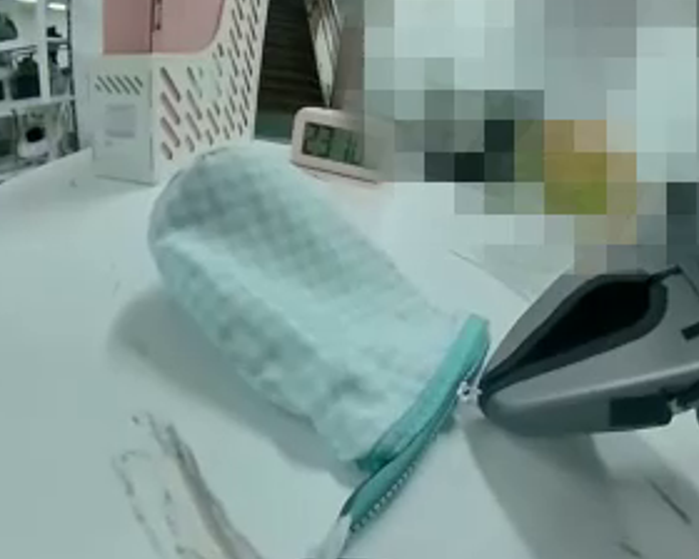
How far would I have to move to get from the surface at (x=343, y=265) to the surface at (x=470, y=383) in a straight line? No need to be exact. 92 mm.
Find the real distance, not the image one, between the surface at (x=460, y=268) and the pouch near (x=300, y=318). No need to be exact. 207 mm.
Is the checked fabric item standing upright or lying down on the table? It is lying down on the table.
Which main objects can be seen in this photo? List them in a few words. Checked pouch, digital clock, slotted holder, dark gripper, white table
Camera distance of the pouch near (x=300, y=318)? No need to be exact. 165 mm.
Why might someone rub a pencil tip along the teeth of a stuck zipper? The graphite acts as a dry lubricant that helps the slider move more easily.
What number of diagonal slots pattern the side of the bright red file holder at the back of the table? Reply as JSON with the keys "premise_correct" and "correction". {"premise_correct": false, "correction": "The holder with diagonal slots is white, not bright red."}
